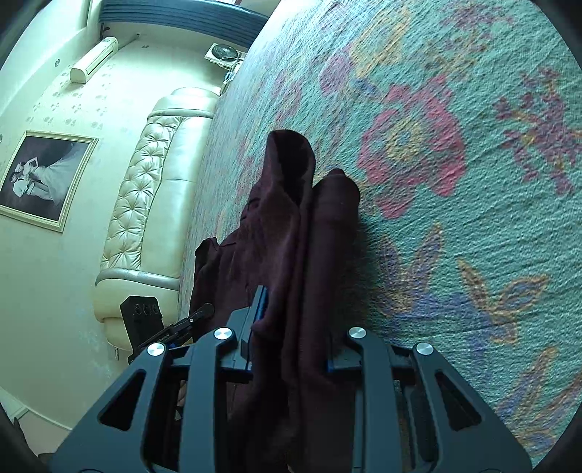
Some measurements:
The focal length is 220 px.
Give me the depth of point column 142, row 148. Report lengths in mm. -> 1308 millimetres.
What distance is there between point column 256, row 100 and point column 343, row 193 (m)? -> 0.439 metres.
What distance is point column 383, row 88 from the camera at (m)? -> 0.119 metres.
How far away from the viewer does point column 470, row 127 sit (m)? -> 0.068 metres.
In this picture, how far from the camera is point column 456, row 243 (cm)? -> 7.4 centimetres.
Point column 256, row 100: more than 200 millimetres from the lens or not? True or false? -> True.
